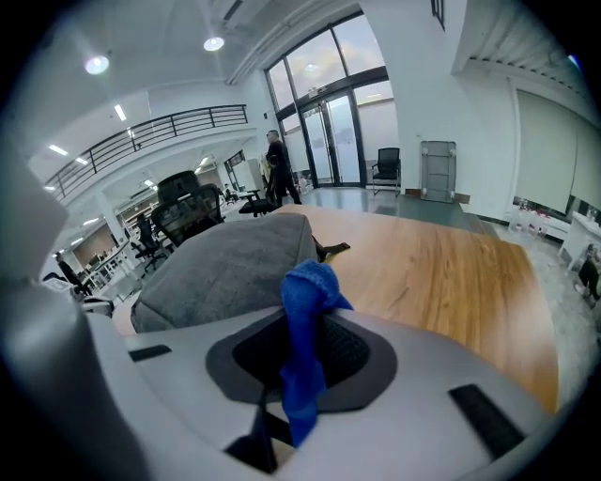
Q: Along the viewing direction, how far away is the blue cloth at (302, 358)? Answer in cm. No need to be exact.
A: The blue cloth at (302, 358) sits about 8 centimetres away.
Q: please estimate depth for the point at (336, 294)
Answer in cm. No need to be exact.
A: Roughly 10 centimetres from the viewpoint.
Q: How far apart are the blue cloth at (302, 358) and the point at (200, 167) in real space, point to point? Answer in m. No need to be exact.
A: Estimated: 6.54 metres.
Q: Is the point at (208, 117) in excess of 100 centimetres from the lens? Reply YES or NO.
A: YES
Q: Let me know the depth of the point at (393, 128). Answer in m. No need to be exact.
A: Around 2.23 metres.
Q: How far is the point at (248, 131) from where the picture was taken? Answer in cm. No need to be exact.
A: Looks like 426 centimetres.
